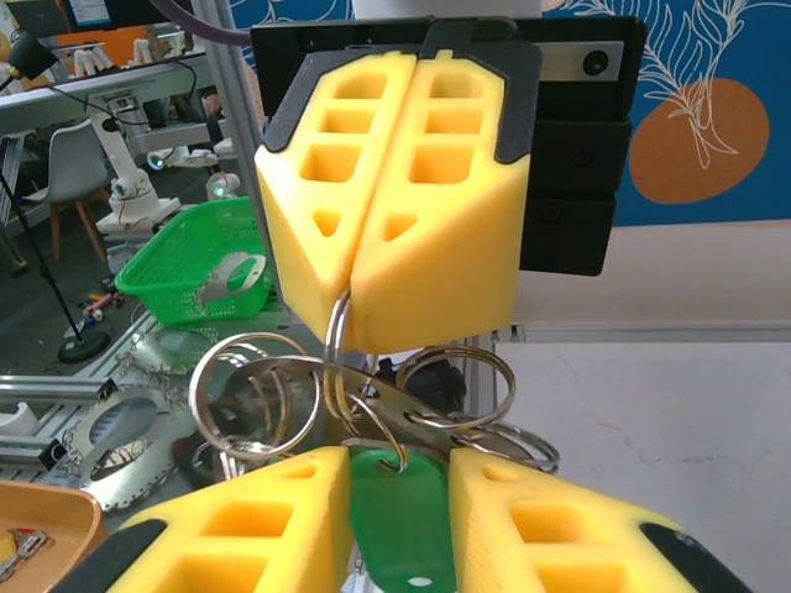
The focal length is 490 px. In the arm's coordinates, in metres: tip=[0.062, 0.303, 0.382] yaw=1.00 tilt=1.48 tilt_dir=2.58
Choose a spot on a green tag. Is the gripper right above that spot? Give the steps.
Green tag: at (402, 513)
Where the gripper would land: (400, 470)
Offset right in the image ~ -0.001 m
Offset up in the image ~ -0.004 m
Image right, in the arm's axes = (cos(yaw), sin(yaw)) = (cos(1.00), sin(1.00)) = (0.540, 0.841)
Image up, in the arm's axes = (-sin(yaw), cos(yaw)) = (-0.841, 0.540)
Move = offset right * image right + offset up * image up = -0.001 * (0.540, 0.841) + (-0.004) * (-0.841, 0.540) = (0.003, -0.003) m
New position = tip + move = (0.062, 0.303) + (0.003, -0.003) = (0.065, 0.300) m
Length of the move = sqrt(0.003**2 + (-0.003)**2) = 0.004 m
Lined up (within 0.02 m)? 0.004 < 0.02, so yes
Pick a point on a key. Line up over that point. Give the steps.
Key: at (408, 405)
Where the gripper would land: (400, 470)
Offset right in the image ~ 0.002 m
Offset up in the image ~ 0.004 m
Image right, in the arm's axes = (cos(yaw), sin(yaw)) = (cos(1.00), sin(1.00)) = (0.540, 0.841)
Image up, in the arm's axes = (-sin(yaw), cos(yaw)) = (-0.841, 0.540)
Move = offset right * image right + offset up * image up = 0.002 * (0.540, 0.841) + 0.004 * (-0.841, 0.540) = (-0.002, 0.004) m
New position = tip + move = (0.062, 0.303) + (-0.002, 0.004) = (0.060, 0.307) m
Length of the move = sqrt((-0.002)**2 + 0.004**2) = 0.004 m
Already lined up (within 0.02 m)? 0.004 < 0.02, so yes
